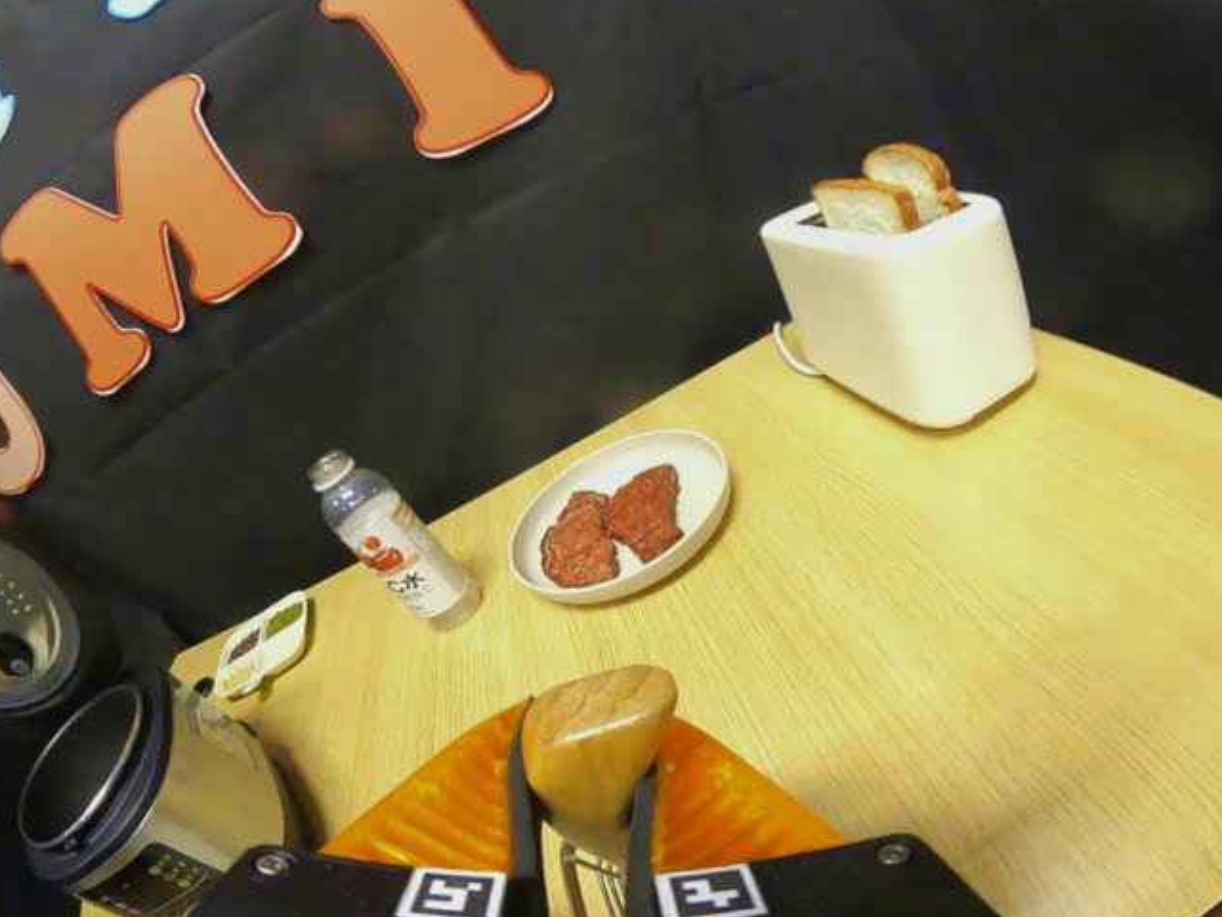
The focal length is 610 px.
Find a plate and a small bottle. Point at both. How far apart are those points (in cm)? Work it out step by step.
Plate: at (657, 447), depth ~ 56.3 cm
Small bottle: at (369, 514), depth ~ 44.8 cm
Gap across the image ~ 24.2 cm
Depth gap = 56.3 - 44.8 = 11.5 cm
Distance = sqrt(gap across the image**2 + depth gap**2) = sqrt(24.2**2 + 11.5**2) = 26.8 cm
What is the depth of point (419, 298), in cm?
63.3
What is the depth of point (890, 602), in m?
0.296
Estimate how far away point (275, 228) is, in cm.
56.4
